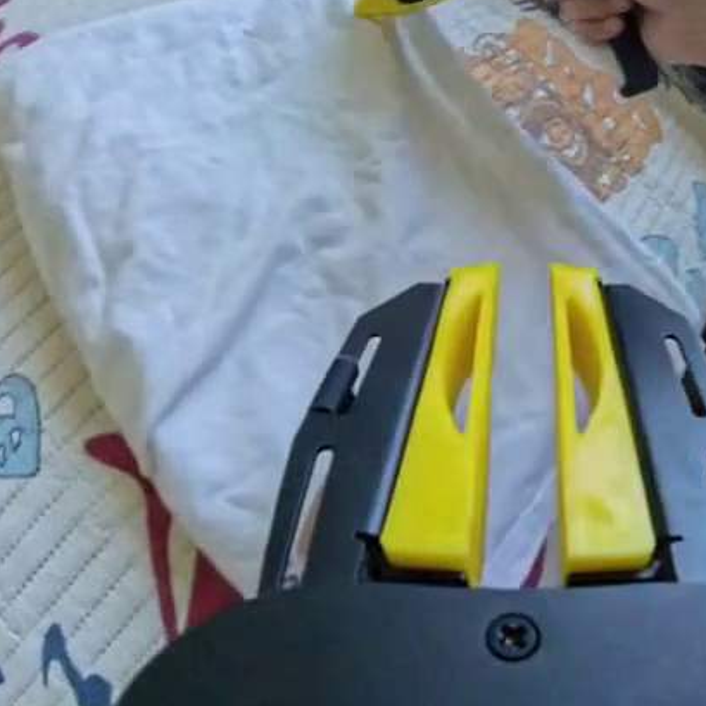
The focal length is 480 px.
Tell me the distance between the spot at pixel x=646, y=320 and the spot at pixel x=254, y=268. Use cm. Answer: 19
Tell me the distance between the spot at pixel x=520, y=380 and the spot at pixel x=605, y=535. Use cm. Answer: 19
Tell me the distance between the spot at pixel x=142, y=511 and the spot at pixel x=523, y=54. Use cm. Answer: 43
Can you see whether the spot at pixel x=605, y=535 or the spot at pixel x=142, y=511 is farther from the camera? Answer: spot at pixel x=142, y=511
